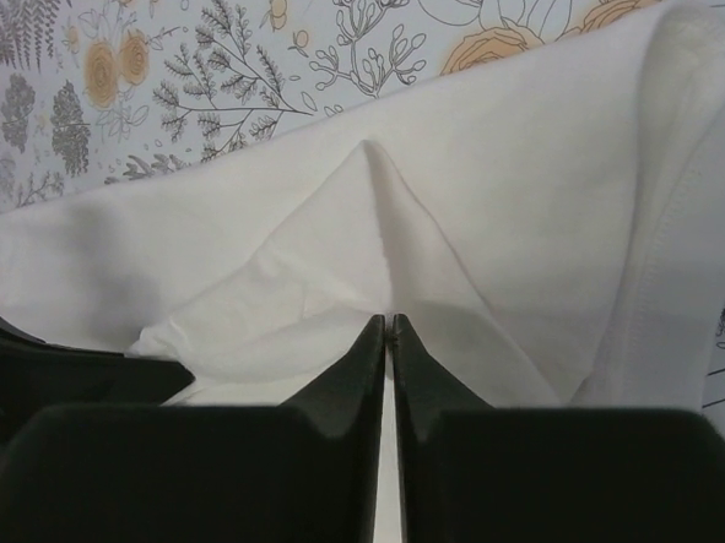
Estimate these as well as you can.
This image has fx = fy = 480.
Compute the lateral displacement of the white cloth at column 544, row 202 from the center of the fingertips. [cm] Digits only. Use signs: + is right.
+4.8
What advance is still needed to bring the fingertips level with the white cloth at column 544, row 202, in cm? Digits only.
2.8
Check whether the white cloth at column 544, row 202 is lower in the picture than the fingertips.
no
